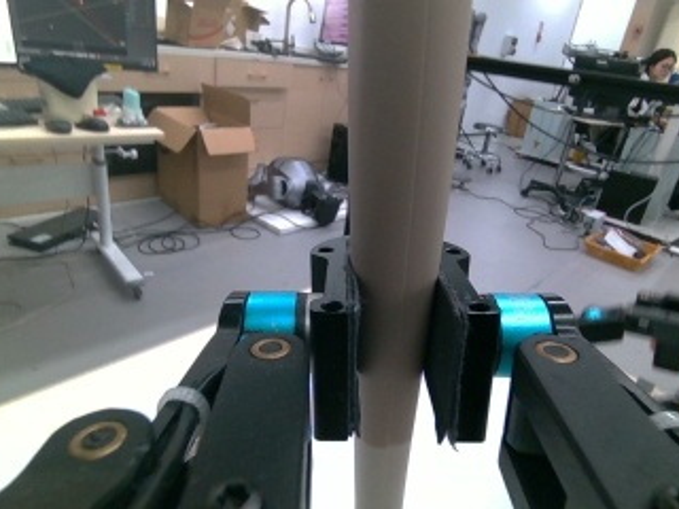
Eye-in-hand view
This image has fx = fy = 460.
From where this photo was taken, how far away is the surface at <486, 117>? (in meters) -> 4.74 m.
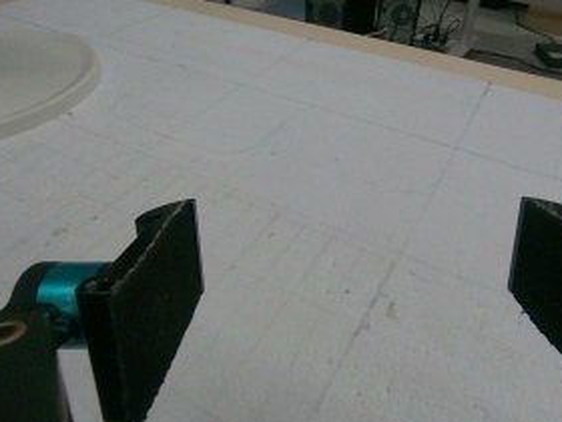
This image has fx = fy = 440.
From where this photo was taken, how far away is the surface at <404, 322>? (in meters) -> 0.22 m.
